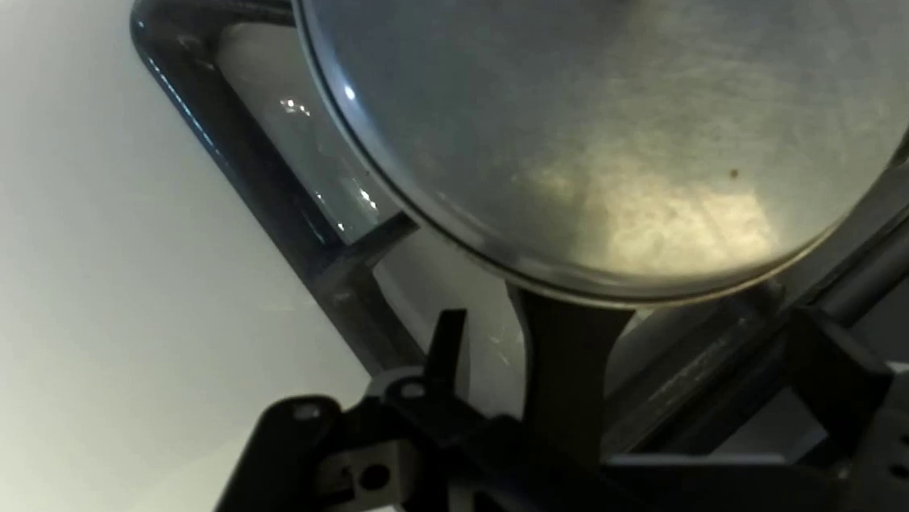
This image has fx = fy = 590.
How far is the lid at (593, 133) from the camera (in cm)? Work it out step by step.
True size ~ 13.0 cm
Edges: (346, 133), (902, 133)
Apparent size = 902 - 346 = 556 px
Distance = focal length * true size / apparent size = 590 * 13.0 / 556 = 13.8 cm
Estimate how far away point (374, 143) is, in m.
0.121
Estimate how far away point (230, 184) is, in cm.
20.5
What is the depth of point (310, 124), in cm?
21.4
